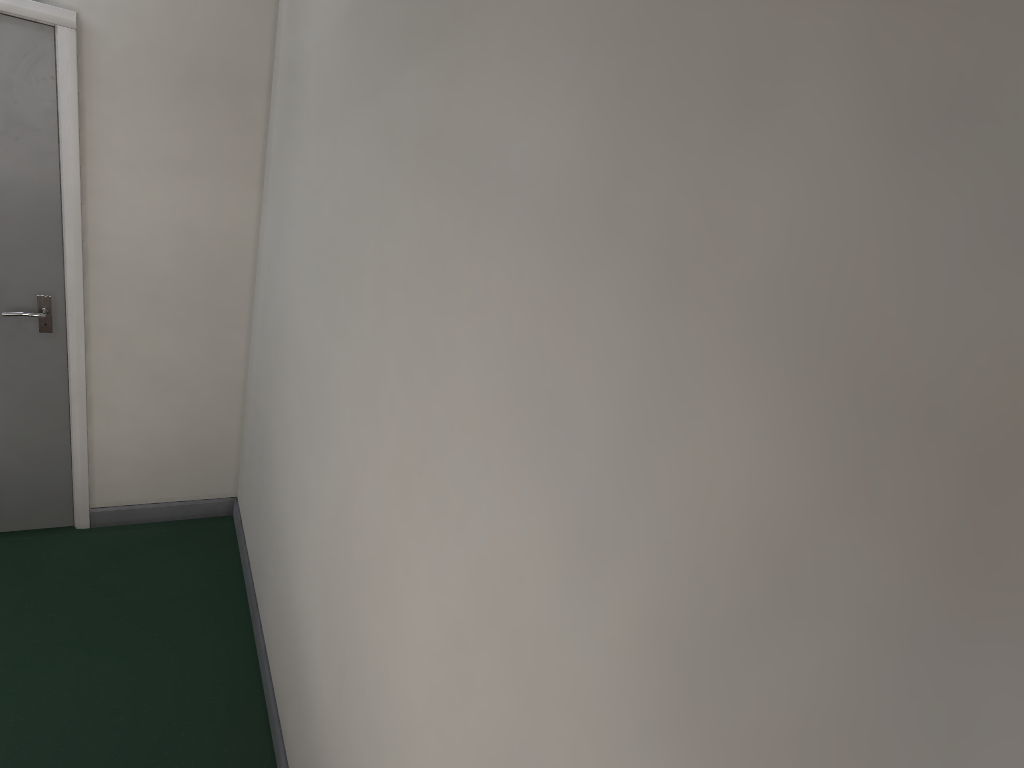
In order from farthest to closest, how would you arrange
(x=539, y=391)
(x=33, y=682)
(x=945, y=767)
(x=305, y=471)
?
(x=33, y=682) → (x=305, y=471) → (x=539, y=391) → (x=945, y=767)

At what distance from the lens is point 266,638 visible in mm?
2306

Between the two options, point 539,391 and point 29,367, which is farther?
point 29,367

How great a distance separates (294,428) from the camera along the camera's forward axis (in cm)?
192.1

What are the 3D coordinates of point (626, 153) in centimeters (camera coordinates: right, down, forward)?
(11.3, -22.7, 61.0)

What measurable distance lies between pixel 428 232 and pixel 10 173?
194.1cm

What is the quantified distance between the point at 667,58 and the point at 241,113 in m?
2.221

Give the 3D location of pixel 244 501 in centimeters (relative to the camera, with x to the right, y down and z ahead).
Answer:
(-122.2, 53.7, 283.1)

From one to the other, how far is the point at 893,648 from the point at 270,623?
226.9 cm

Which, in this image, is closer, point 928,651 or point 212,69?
point 928,651

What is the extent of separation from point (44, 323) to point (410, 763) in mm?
2210

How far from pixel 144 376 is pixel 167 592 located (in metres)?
0.898

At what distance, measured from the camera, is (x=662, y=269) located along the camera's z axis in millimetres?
566

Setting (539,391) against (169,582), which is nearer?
(539,391)

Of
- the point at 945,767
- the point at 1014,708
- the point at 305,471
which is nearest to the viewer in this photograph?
the point at 1014,708

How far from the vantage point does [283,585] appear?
2043 millimetres

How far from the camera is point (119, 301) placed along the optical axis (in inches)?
95.27

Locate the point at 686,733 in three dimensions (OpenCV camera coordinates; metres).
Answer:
(0.151, 0.302, 0.535)

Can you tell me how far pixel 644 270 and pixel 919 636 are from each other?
356 mm

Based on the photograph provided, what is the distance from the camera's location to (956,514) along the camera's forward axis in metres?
0.360

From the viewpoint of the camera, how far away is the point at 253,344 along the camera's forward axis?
264.9 centimetres

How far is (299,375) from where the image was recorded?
186.7cm

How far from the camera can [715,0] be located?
20.32 inches
